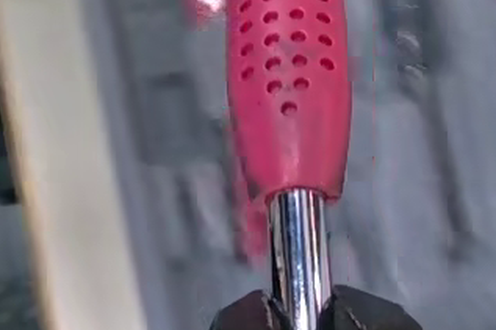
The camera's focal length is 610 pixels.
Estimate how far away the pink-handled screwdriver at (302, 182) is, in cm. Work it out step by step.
Physical size ≈ 1.6 cm
Opposite edges: (248, 185), (343, 180)
Apparent size = √((343 − 248)² + (185 − 180)²) = 95 px
Depth = focal length × physical size / apparent size = 610 × 1.6 / 95 = 10.3 cm
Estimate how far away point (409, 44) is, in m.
0.202
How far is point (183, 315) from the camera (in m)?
0.202
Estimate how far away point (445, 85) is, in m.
0.198
